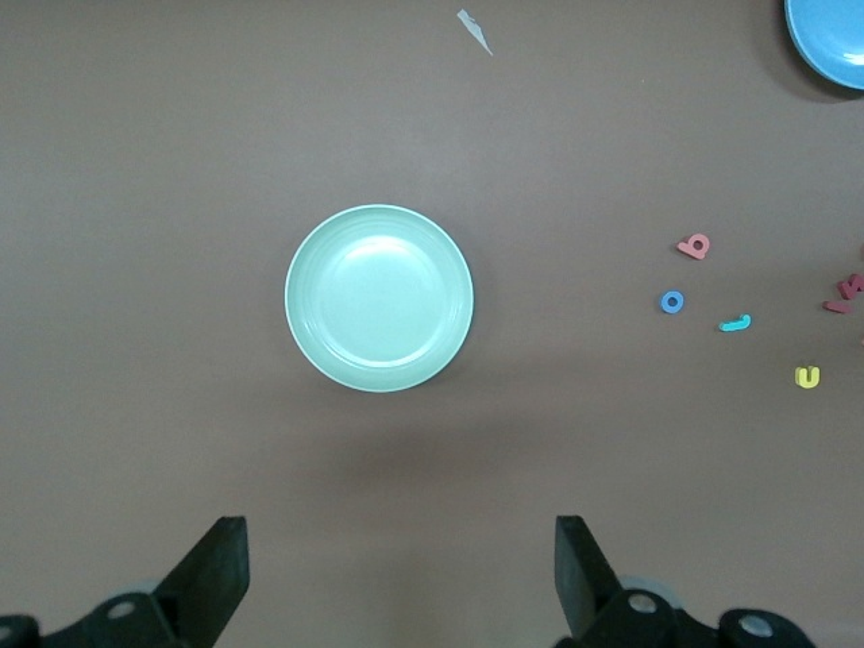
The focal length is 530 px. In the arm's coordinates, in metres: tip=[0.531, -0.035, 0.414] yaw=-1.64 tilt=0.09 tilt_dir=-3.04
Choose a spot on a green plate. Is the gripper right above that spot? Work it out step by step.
Green plate: pixel (380, 293)
Going straight down, the gripper lands at: (421, 321)
Gap right in the image ~ -0.044 m
Gap up in the image ~ 0.031 m
Image right, in the arm's axes = (cos(yaw), sin(yaw)) = (cos(-1.64), sin(-1.64)) = (-0.069, -0.998)
Image up, in the arm's axes = (-sin(yaw), cos(yaw)) = (0.998, -0.069)
Move = gap right * image right + gap up * image up = -0.044 * (-0.069, -0.998) + 0.031 * (0.998, -0.069) = (0.034, 0.042) m
Goal = tip + move = (0.531, -0.035) + (0.034, 0.042) = (0.565, 0.007) m
Length of the move = sqrt(0.034**2 + 0.042**2) = 0.054 m
Lined up (within 0.02 m)? 0.054 >= 0.02, so no
